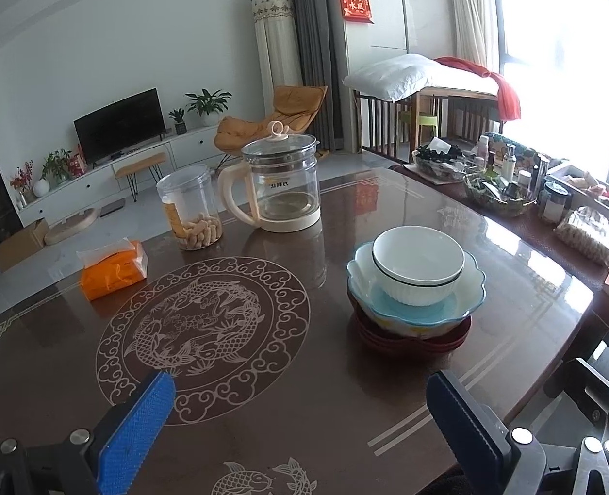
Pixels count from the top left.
- the spot at pixel (318,257) range from camera: 54.7 cm.
- the orange tissue pack at (115,270) range from camera: 51.1 cm.
- the spot at pixel (226,37) range from camera: 239.9 cm.
- the spot at pixel (216,140) range from camera: 211.4 cm.
- the spot at pixel (243,254) range from camera: 58.0 cm.
- the spot at pixel (304,167) range from camera: 57.5 cm.
